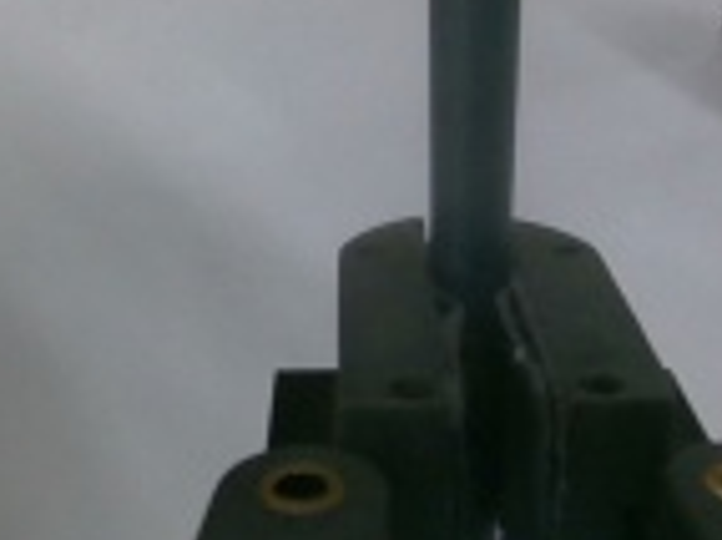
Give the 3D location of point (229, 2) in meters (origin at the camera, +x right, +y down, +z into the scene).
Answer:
(-0.041, -0.083, 0.339)

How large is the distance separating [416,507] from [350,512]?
0.033ft

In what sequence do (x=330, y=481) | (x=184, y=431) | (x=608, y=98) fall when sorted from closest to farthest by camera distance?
(x=330, y=481), (x=184, y=431), (x=608, y=98)

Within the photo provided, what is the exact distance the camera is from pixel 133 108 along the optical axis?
317mm

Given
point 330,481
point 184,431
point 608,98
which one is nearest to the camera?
point 330,481

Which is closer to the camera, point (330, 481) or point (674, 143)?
point (330, 481)

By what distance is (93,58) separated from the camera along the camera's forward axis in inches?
13.30

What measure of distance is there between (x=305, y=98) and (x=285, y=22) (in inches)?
1.46

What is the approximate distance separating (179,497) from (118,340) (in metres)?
0.048

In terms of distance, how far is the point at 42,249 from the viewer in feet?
0.943

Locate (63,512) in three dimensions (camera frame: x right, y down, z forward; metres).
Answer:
(-0.063, 0.051, 0.233)

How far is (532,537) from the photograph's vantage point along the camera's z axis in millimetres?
79

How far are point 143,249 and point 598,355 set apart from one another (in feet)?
0.696

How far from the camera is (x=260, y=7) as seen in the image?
0.334 m

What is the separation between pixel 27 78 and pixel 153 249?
0.098 m

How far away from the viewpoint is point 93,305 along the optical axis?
0.270m

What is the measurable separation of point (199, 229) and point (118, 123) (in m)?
0.056

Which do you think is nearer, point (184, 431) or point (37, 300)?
point (184, 431)

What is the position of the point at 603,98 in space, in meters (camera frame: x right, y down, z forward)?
(0.061, -0.043, 0.275)

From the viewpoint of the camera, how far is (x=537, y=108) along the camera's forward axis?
278mm

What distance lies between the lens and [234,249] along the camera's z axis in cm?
27.1

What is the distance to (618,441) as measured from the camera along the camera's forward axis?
2.92 inches
